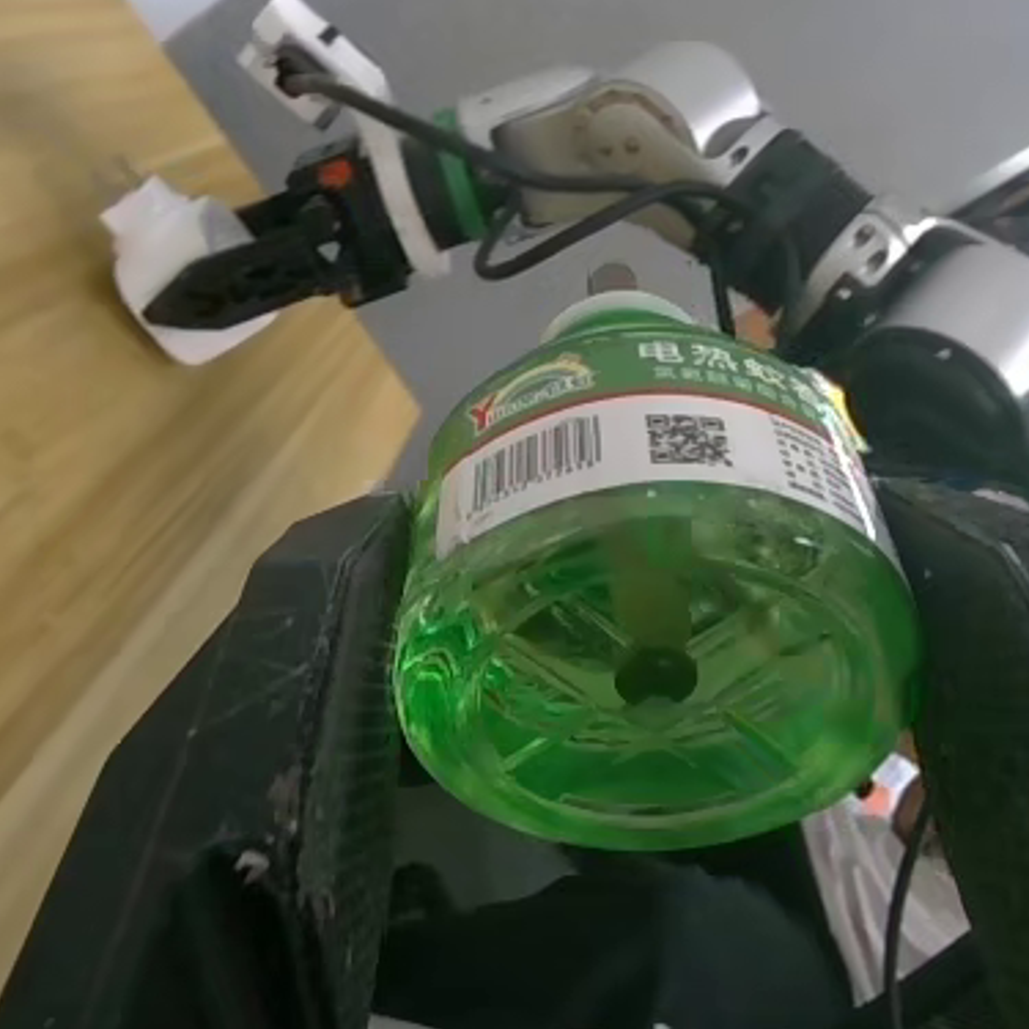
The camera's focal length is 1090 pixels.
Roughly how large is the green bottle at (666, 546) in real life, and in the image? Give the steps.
Physical span ≈ 4.9 cm
Edges: (635, 848), (691, 318)
Span in pixels = √((691 − 635)² + (848 − 318)²) = 533 px
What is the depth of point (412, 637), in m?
0.085
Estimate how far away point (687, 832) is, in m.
0.099
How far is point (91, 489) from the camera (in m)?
0.416
